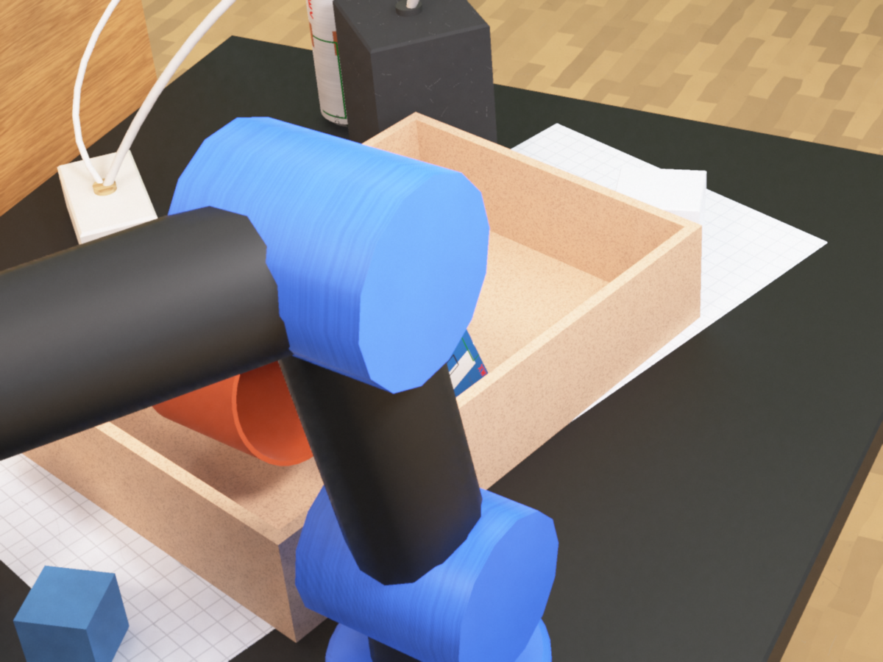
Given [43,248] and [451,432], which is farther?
[43,248]

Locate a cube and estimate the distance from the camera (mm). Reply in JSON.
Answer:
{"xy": [72, 616], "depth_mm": 889}

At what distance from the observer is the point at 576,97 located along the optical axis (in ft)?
8.67

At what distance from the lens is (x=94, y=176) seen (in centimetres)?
124.9

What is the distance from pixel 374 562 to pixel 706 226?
0.54 m

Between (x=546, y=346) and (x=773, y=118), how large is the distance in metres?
1.64

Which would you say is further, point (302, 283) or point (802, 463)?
point (802, 463)

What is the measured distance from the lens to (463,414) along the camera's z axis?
959 millimetres

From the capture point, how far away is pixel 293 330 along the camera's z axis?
63.9cm

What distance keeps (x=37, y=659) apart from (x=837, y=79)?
200.2 cm

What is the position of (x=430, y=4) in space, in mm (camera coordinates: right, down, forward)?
(-9, -249, 1259)

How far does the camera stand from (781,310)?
1130 millimetres

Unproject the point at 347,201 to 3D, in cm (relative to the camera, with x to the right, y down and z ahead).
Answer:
(-3.5, -4.9, 62.3)

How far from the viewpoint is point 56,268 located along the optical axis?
62.8 cm

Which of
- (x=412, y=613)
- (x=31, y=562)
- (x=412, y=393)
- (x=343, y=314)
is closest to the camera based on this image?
(x=343, y=314)

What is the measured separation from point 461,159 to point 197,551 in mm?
395

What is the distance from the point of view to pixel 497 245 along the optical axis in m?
1.22

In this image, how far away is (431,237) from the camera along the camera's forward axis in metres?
0.64
